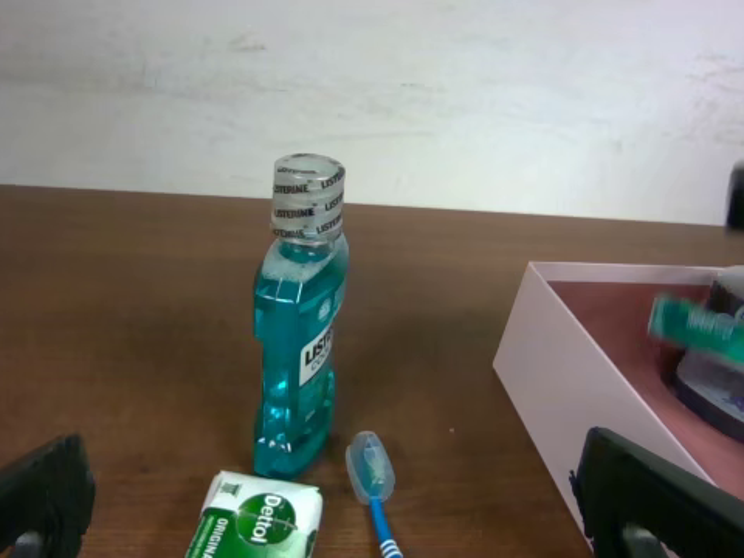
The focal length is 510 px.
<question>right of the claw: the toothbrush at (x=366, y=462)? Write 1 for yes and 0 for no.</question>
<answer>1</answer>
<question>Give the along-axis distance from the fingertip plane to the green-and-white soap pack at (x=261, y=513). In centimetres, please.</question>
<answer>Still 8.9 centimetres.</answer>
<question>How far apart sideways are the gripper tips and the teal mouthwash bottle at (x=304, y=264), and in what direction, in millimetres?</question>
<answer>It's 15 millimetres left.</answer>
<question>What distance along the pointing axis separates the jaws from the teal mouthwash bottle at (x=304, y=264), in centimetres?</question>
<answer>The teal mouthwash bottle at (x=304, y=264): 13.3 centimetres.</answer>
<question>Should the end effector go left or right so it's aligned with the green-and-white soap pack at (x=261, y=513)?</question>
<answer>Confirmed: left.</answer>
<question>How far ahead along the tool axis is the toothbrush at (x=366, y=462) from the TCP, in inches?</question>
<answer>Still 5.2 inches.</answer>
